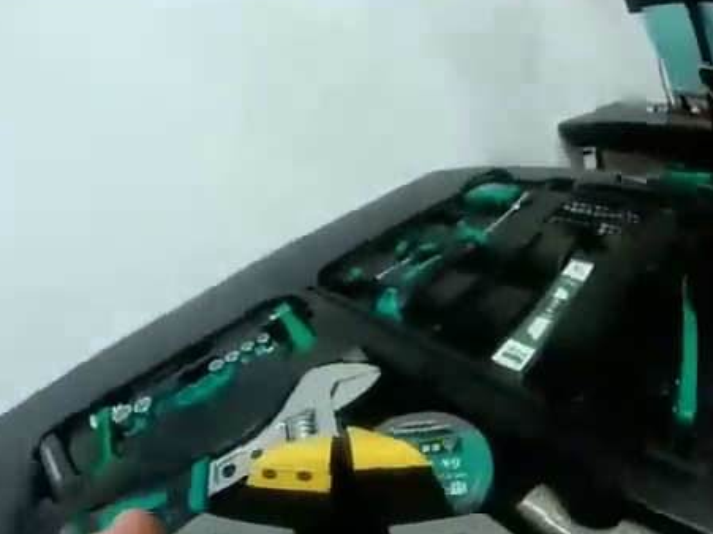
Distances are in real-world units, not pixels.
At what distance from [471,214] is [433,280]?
0.127 meters

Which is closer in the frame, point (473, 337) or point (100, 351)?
point (473, 337)

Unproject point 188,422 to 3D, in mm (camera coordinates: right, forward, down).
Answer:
(-94, 156, 86)

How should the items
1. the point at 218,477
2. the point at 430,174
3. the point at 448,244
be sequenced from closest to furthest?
the point at 218,477
the point at 448,244
the point at 430,174

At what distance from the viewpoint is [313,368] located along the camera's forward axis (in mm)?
173

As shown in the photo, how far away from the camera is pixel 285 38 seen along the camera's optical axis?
452 mm

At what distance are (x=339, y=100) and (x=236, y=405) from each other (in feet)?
1.702

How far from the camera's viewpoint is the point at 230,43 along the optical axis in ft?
1.334

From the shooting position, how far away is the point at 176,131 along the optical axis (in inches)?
15.74

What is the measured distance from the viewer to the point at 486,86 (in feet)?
2.346

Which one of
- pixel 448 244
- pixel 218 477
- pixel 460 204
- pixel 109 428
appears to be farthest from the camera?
pixel 460 204

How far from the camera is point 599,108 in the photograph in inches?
43.40

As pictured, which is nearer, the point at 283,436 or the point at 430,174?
the point at 283,436

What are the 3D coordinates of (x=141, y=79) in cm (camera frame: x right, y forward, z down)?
(-30.3, 34.9, -27.3)

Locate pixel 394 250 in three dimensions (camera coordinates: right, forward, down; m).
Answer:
(0.034, 0.299, -0.015)

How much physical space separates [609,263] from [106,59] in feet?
2.013

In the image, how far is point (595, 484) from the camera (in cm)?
7.0

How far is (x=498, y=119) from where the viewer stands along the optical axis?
757mm

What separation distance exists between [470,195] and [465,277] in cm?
16.7

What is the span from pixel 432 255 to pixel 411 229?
7.3 centimetres

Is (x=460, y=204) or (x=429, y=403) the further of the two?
(x=460, y=204)

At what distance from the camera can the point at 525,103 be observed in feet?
2.676

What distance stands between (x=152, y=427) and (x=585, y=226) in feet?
1.109
